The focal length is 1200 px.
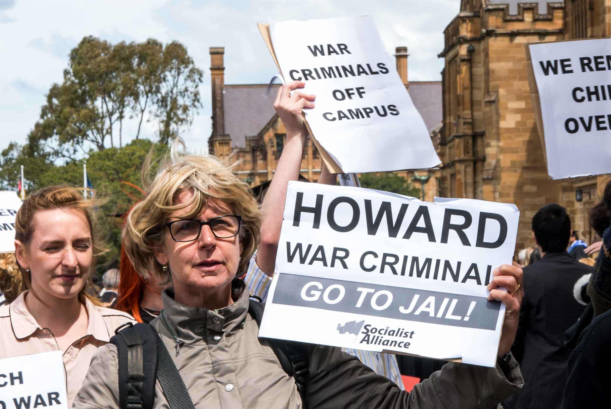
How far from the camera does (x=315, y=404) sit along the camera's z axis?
2.84 meters

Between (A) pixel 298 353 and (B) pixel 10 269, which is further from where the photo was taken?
(B) pixel 10 269

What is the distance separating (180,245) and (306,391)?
1.50ft

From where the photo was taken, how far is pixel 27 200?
4.20 metres

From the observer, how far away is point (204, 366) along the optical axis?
270 cm

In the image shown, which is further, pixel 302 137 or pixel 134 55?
pixel 134 55

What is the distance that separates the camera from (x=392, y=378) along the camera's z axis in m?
3.93

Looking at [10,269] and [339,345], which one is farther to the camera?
[10,269]

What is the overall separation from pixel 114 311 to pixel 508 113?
148 feet

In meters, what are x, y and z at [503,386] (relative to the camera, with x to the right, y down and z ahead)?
(0.44, 0.41, 2.67)

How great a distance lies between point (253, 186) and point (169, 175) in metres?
1.22

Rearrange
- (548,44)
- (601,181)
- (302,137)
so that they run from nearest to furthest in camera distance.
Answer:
(302,137), (548,44), (601,181)

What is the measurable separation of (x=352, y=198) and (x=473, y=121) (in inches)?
1995

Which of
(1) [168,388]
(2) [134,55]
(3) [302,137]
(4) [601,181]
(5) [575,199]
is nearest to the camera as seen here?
(1) [168,388]

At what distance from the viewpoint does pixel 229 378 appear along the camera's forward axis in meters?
2.69

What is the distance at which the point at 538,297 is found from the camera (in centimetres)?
813

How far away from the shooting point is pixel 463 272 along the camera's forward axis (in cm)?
284

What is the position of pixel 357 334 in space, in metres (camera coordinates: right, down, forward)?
(0.13, 0.31, 2.85)

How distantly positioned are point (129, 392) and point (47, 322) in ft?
5.16

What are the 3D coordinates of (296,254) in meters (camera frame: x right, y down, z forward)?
(-0.02, 0.12, 2.92)

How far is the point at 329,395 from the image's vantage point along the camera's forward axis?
2.84m

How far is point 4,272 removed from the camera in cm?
544

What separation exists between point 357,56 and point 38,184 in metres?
54.6
